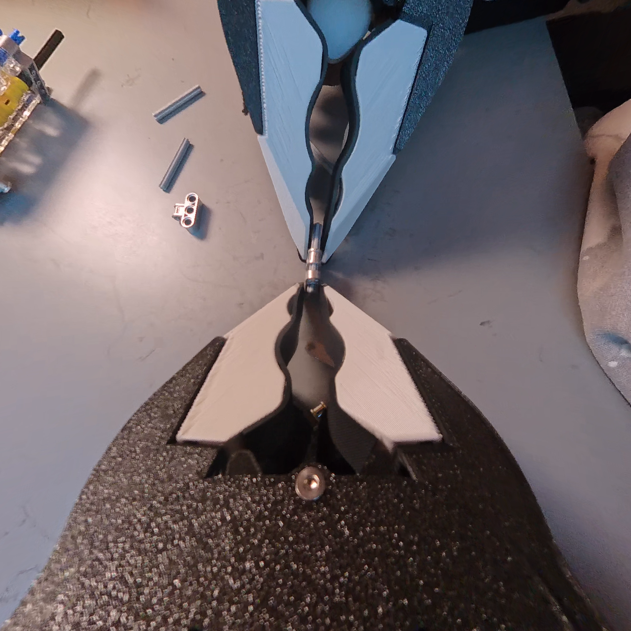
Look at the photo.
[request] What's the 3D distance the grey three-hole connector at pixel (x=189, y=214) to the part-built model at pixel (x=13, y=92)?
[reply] around 13.2 cm
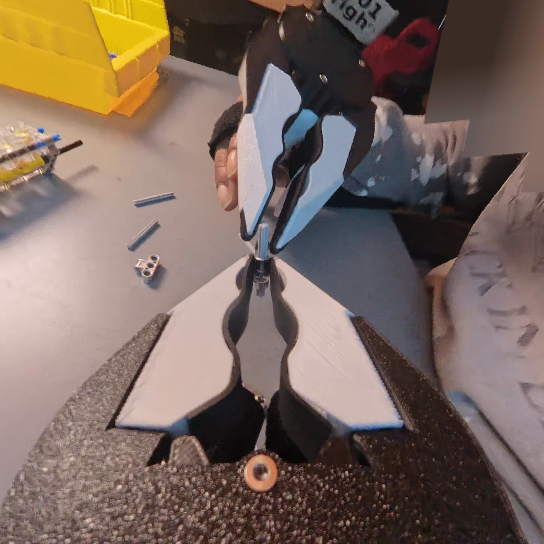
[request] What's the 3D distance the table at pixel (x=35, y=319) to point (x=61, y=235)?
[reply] around 7.6 cm
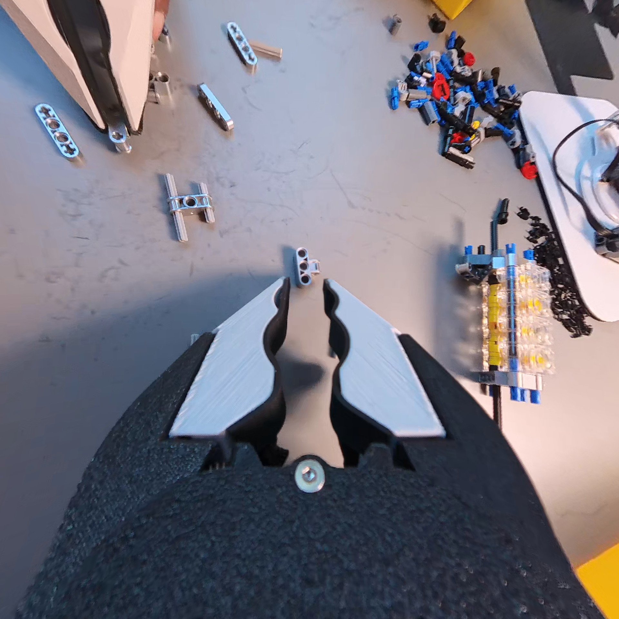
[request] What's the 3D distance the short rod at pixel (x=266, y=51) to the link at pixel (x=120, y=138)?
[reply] around 11.9 cm
